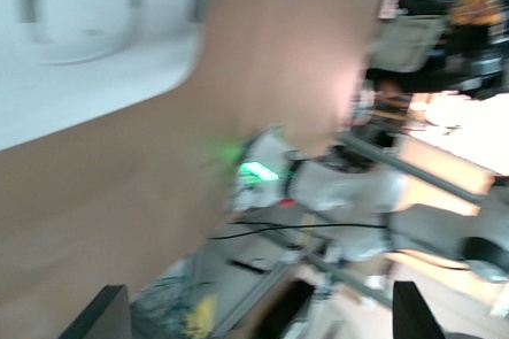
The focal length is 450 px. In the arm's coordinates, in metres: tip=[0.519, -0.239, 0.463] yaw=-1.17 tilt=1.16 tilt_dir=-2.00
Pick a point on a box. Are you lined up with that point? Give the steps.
Box: pixel (47, 14)
Where the gripper would land if lowered vertically: left of the picture
Gap right in the picture ≈ 0.116 m
Gap up in the picture ≈ -0.056 m
Picture right, in the arm's axes = (cos(yaw), sin(yaw)) = (cos(-1.17), sin(-1.17)) = (0.390, -0.921)
Picture up, in the arm's axes = (-sin(yaw), cos(yaw)) = (0.921, 0.390)
Move = gap right × picture right + gap up × picture up = 0.116 × (0.390, -0.921) + (-0.056) × (0.921, 0.390) = (-0.006, -0.129) m
New position = tip + move = (0.519, -0.239) + (-0.006, -0.129) = (0.513, -0.368) m
Distance to move = √((-0.006)² + (-0.129)²) = 0.129 m
Lined up (within 0.02 m)? 0.129 ≥ 0.02, so no
